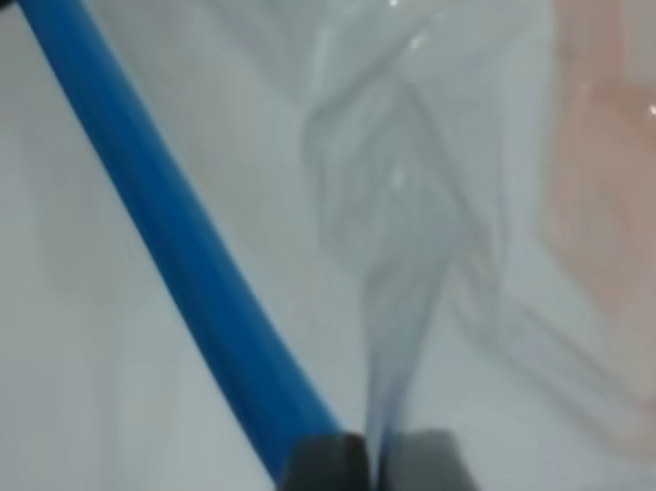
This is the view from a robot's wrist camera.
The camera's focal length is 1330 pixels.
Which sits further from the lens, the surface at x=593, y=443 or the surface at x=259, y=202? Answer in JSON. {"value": "surface at x=259, y=202"}
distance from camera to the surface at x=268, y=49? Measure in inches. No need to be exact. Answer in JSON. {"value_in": 13}
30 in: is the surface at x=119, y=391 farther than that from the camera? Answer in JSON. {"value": false}
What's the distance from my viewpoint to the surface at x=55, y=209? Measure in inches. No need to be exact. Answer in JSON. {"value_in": 14}
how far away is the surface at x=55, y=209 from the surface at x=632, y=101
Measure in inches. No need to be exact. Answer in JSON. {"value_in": 7}
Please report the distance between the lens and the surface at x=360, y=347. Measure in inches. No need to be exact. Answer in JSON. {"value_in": 12}
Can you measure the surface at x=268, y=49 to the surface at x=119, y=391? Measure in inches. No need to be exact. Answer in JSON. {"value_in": 4}
